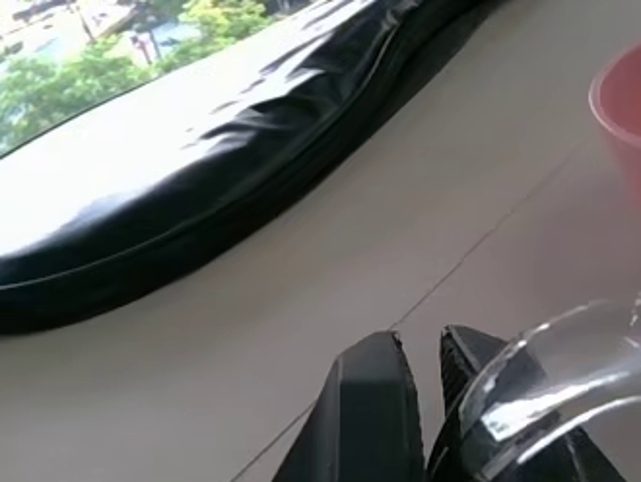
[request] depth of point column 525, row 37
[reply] 488mm
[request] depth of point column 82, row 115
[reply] 563mm
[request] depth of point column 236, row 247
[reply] 372mm
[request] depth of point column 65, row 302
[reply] 350mm
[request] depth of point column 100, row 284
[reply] 349mm
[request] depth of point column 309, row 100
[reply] 411mm
